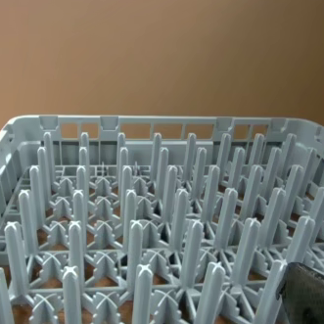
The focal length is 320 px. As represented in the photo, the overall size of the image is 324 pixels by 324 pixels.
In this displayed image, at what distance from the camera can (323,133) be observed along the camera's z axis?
1.713 ft

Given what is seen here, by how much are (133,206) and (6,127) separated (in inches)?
8.42

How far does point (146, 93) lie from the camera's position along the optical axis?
587 millimetres

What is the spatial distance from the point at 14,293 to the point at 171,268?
0.156 meters

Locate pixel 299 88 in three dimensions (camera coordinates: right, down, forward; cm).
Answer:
(25.9, -14.0, 63.0)

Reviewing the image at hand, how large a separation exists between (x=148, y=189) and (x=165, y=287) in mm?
196

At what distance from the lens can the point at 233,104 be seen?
623 millimetres

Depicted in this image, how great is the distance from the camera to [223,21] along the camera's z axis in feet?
1.813

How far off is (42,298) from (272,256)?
0.843ft

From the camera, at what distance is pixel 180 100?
60.3cm

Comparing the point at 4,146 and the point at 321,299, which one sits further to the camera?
the point at 4,146

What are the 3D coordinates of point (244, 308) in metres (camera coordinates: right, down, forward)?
(0.075, 0.134, 0.300)

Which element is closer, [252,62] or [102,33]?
[102,33]

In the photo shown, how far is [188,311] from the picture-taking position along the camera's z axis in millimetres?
300

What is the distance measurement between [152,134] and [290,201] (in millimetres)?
228

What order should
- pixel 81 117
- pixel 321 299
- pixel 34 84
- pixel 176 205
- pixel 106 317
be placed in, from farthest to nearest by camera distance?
pixel 34 84 → pixel 81 117 → pixel 176 205 → pixel 106 317 → pixel 321 299

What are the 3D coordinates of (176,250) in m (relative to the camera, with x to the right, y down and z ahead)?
(0.016, 0.099, 0.360)

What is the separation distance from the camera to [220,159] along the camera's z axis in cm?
51.9

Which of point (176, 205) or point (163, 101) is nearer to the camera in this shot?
point (176, 205)

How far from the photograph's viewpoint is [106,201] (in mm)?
404

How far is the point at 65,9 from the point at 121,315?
1.518 feet

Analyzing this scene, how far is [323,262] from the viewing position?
1.213ft

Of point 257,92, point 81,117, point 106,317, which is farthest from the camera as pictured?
point 257,92
